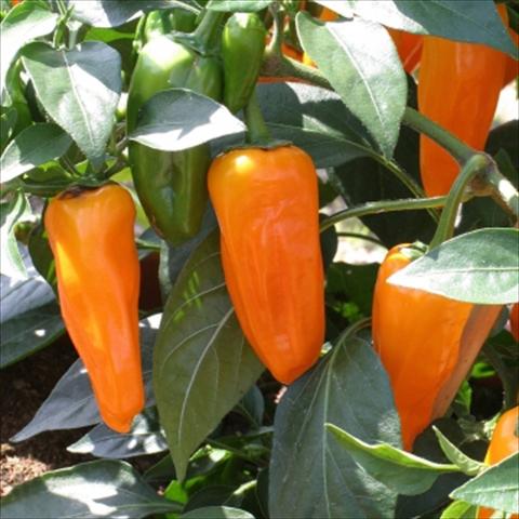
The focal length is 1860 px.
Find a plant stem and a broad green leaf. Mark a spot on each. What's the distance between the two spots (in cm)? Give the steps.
Plant stem: pixel (383, 209), depth ≈ 75.5 cm
Broad green leaf: pixel (199, 356), depth ≈ 77.2 cm
Difference in the image plane ≈ 9.6 cm
Depth difference = 77.2 - 75.5 = 1.7 cm
Straight-line distance = √(difference in the image plane² + depth difference²) = √(9.6² + 1.7²) = 9.7 cm
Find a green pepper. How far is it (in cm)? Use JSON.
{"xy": [172, 170], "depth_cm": 71.5}
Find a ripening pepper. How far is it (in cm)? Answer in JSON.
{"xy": [101, 292], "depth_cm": 71.8}
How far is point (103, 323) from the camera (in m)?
0.721
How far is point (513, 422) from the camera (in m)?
0.691
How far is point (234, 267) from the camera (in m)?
0.728
